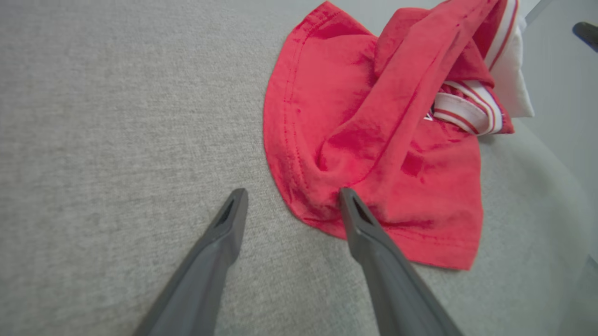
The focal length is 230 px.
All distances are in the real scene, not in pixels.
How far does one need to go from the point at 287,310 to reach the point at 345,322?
0.086 ft

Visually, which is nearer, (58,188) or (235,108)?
(58,188)

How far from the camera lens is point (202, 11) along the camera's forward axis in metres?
0.196

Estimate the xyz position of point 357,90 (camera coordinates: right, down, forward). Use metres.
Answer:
(0.048, -0.073, 0.185)

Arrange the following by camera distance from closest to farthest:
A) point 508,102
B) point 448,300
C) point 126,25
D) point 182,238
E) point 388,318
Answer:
point 388,318, point 182,238, point 448,300, point 126,25, point 508,102

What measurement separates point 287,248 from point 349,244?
1.05 inches

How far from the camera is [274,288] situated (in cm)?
8.8

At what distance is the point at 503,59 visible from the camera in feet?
0.638

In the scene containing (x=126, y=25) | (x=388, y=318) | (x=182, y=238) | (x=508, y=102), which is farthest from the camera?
(x=508, y=102)

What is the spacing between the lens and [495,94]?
8.22 inches

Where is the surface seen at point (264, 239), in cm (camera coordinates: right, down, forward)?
(-1.4, 2.5, 9.5)

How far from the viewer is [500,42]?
0.188m

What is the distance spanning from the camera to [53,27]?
12.0 cm

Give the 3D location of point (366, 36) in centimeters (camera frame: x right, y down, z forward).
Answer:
(7.1, -15.1, 23.7)

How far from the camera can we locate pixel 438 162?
161 millimetres

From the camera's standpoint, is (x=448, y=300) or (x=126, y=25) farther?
(x=126, y=25)

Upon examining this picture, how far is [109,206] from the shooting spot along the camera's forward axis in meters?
0.080

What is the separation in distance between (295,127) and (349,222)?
6.7 centimetres

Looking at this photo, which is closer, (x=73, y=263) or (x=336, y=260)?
(x=73, y=263)

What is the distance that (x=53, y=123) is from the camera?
0.088 m

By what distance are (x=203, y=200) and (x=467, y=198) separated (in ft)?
0.558

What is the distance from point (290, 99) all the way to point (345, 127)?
4.2 cm

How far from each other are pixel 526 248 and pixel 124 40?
32.1 cm
